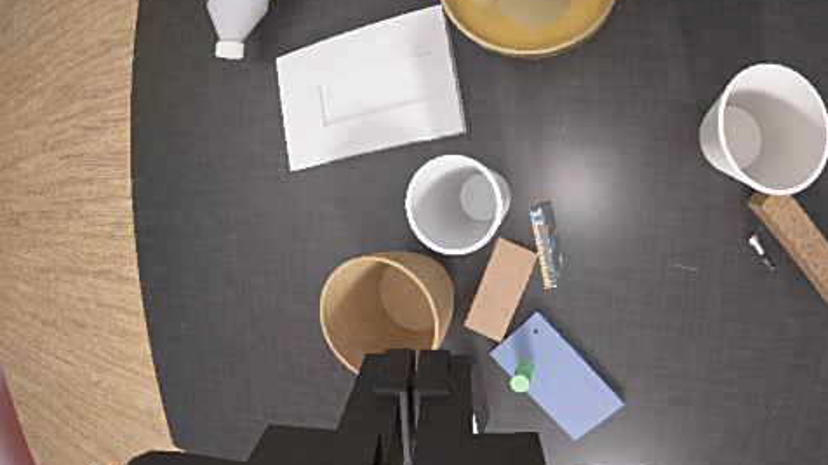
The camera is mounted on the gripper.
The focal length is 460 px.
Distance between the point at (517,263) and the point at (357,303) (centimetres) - 15 centimeters
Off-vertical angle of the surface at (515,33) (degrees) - 56 deg
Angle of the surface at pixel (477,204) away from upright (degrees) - 90 deg
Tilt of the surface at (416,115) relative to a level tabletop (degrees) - 1 deg
